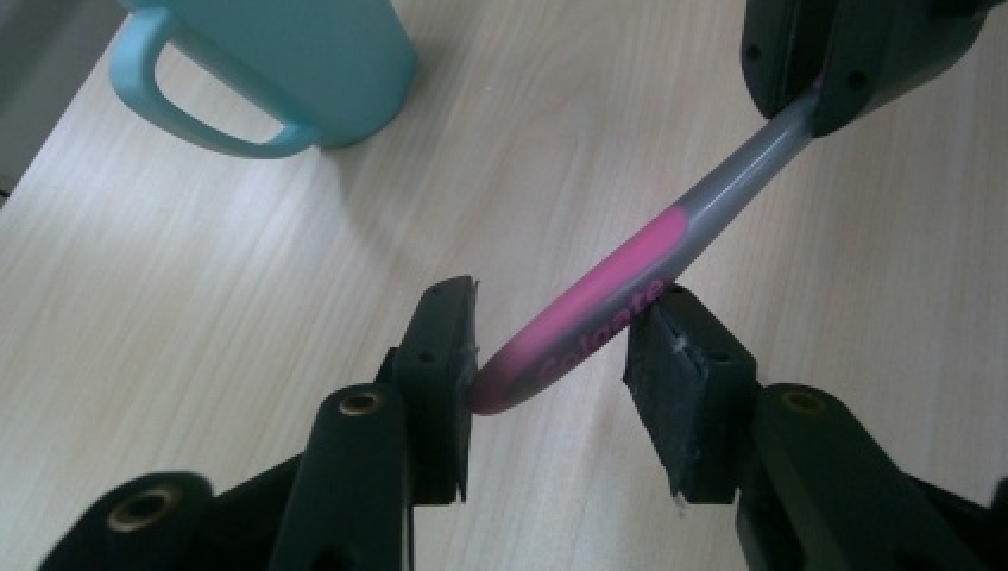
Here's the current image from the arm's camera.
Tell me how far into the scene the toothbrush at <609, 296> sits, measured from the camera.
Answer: 2.9 inches
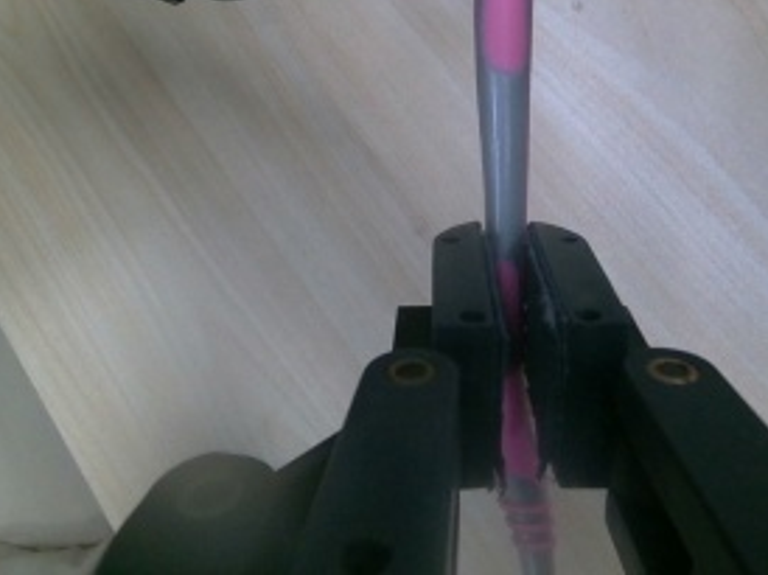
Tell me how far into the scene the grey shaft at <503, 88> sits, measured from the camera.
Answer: 3.3 inches
